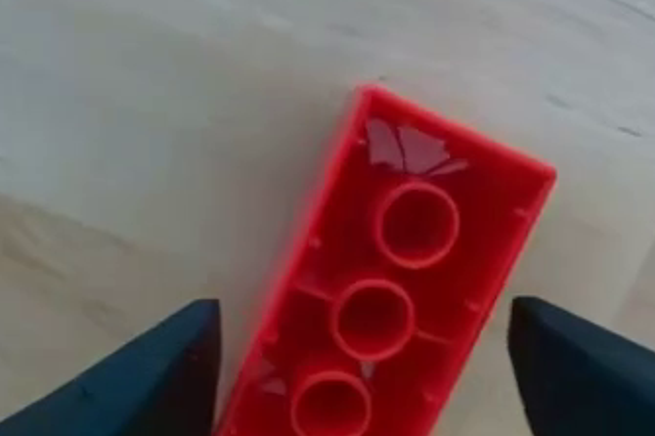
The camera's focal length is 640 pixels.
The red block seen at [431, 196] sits 1.1 in from the gripper's fingertips.
